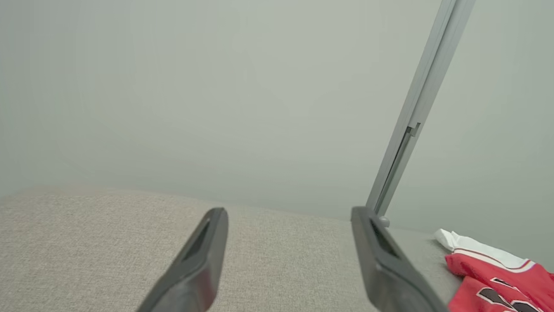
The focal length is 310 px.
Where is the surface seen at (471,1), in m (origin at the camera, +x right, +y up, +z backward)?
(0.399, 0.318, -0.631)

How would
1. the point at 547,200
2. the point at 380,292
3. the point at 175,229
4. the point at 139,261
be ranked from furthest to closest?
the point at 547,200
the point at 175,229
the point at 139,261
the point at 380,292

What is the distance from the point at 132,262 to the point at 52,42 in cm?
53.9

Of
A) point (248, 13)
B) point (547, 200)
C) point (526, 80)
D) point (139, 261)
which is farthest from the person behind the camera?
point (547, 200)

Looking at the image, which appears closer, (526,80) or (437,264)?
(437,264)

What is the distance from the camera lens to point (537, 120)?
71.5 centimetres

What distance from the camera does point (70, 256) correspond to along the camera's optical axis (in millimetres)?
311

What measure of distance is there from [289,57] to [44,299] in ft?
1.823

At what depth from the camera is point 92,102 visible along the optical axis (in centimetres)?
67.8

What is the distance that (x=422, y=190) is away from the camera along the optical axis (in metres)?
0.787

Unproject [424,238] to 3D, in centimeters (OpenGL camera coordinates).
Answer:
(24.1, -13.5, -49.5)

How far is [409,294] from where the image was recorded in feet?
0.217

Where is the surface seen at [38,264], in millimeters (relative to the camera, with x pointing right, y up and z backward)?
(-222, -101, -295)

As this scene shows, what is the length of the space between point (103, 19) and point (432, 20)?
2.128ft

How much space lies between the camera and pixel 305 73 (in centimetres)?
67.0

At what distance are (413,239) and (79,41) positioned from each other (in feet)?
2.329

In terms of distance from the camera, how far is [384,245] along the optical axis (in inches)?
3.34

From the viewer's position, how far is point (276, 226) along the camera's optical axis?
43.3cm

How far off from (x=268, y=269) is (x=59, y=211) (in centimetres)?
26.2

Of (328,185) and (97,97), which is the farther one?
(328,185)

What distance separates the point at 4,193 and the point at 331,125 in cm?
77.0

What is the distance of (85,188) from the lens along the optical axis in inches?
18.37

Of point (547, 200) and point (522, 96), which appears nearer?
point (522, 96)
